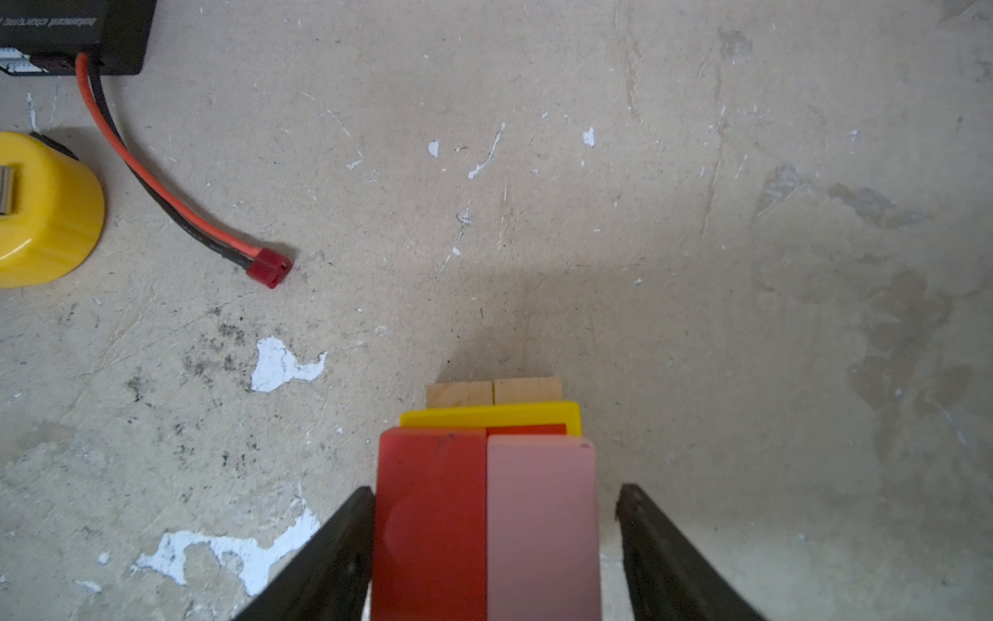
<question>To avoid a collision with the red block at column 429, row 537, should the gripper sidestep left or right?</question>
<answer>right</answer>
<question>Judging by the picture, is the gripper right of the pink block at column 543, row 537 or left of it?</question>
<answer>left</answer>
